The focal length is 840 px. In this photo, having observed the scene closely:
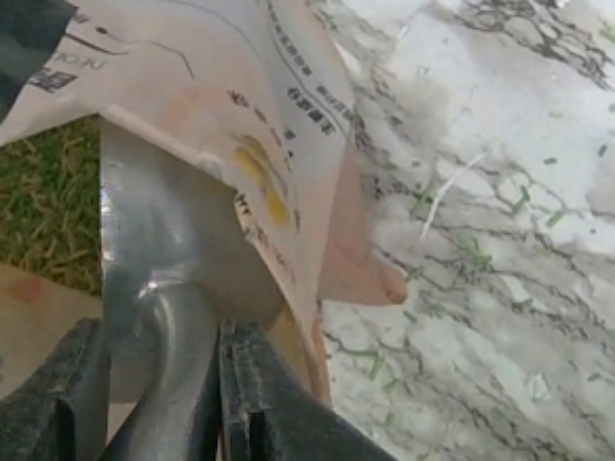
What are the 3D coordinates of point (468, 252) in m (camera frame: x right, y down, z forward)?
(0.061, 0.009, 0.333)

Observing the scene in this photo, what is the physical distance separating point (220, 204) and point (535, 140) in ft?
0.660

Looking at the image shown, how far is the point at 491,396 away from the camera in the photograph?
335 millimetres

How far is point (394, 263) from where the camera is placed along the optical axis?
338 millimetres

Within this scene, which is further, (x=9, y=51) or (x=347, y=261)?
(x=347, y=261)

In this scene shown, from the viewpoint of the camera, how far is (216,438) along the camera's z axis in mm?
117

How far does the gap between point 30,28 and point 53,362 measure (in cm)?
7.5

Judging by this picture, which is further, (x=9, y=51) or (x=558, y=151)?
(x=558, y=151)

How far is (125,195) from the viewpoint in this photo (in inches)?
5.84

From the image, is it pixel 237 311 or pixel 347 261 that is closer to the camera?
pixel 237 311

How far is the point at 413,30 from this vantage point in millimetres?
332

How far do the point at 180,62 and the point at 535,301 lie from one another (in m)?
0.207

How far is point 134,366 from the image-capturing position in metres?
0.144

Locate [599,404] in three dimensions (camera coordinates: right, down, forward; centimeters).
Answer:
(10.9, 6.6, 33.0)

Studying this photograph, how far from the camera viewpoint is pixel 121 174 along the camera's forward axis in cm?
14.9

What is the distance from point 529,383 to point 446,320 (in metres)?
0.039

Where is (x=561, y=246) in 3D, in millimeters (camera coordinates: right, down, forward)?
(95, 6, 329)

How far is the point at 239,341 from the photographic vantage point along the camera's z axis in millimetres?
128

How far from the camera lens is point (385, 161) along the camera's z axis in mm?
336

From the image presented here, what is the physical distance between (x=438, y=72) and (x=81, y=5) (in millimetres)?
187

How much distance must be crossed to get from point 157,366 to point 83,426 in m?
0.026
